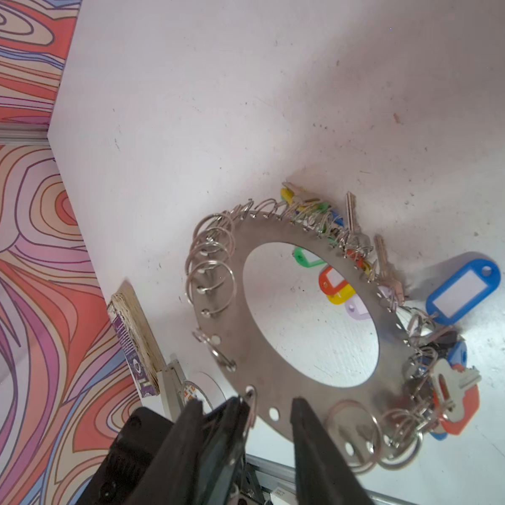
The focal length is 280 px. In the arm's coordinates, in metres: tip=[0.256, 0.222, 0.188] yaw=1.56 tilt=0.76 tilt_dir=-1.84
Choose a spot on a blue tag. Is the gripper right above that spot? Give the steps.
Blue tag: at (471, 285)
Spot straight below the gripper: (402, 272)
Error right in the image ≈ 0.043 m
Error up in the image ≈ 0.003 m
Image right, in the arm's axes = (cos(yaw), sin(yaw)) = (cos(1.56), sin(1.56)) = (0.011, 1.000)
Image up, in the arm's axes = (-sin(yaw), cos(yaw)) = (-1.000, 0.011)
Move = error right × image right + error up × image up = 0.043 × (0.011, 1.000) + 0.003 × (-1.000, 0.011) = (-0.003, 0.043) m
Target = tip + move = (0.256, 0.222) + (-0.003, 0.043) = (0.253, 0.265) m
Distance to move = √((-0.003)² + 0.043²) = 0.043 m
Lined up (within 0.02 m)? 0.043 ≥ 0.02, so no
